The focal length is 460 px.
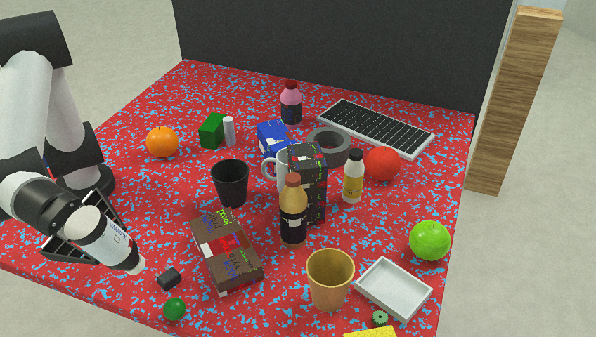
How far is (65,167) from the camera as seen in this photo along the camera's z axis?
976mm

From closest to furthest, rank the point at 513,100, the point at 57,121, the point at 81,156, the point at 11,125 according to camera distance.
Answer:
the point at 11,125
the point at 57,121
the point at 81,156
the point at 513,100

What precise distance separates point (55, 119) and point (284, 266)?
527 mm

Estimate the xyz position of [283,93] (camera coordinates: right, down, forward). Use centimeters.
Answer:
(-3.8, -19.8, 122.5)

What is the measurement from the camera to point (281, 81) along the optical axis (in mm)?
1479

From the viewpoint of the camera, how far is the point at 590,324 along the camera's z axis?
1.799m

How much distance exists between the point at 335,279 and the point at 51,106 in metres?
0.622

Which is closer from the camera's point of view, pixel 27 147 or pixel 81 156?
pixel 27 147

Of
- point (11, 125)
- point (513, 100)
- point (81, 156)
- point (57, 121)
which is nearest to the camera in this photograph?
point (11, 125)

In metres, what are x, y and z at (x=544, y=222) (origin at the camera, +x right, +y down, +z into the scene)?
(1.179, 0.257, 2.219)

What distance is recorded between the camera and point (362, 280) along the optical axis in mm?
879

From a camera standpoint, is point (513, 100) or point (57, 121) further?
point (513, 100)

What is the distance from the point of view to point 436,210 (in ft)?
3.392

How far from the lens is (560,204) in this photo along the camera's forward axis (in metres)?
2.311

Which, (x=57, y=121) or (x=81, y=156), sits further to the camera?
(x=81, y=156)

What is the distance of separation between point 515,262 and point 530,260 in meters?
0.073

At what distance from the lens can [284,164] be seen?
100.6 cm

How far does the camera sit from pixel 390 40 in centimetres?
129.2

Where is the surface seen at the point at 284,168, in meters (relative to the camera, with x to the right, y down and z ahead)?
(-0.030, -0.001, 1.013)

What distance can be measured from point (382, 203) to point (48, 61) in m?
0.719

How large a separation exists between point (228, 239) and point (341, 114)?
21.73 inches

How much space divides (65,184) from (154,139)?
0.728 ft

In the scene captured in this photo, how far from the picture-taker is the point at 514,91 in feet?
6.541
